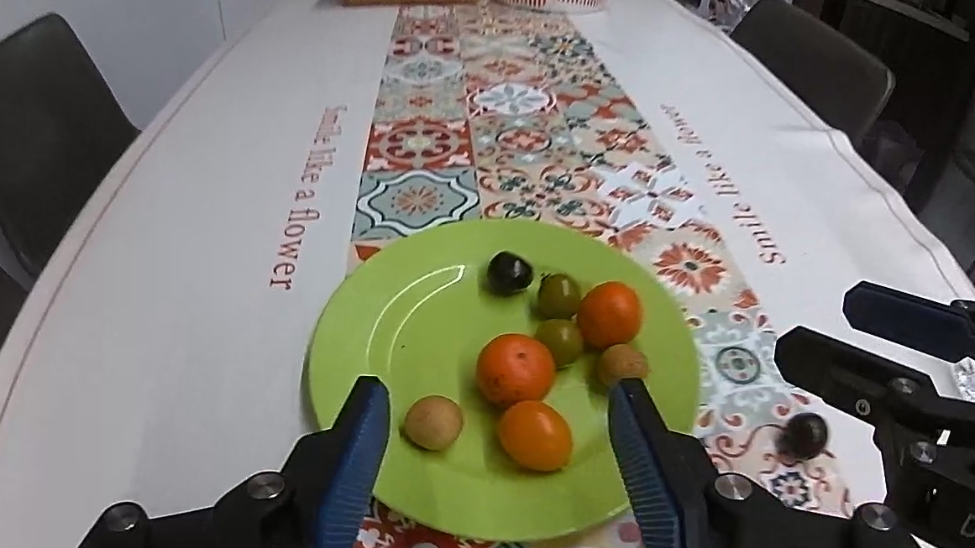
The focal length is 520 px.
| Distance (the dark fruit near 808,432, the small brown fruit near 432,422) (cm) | 20.9 |
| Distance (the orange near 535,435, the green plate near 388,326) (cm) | 11.7 |
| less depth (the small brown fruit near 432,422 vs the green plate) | small brown fruit |
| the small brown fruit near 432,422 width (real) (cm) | 2.8 |
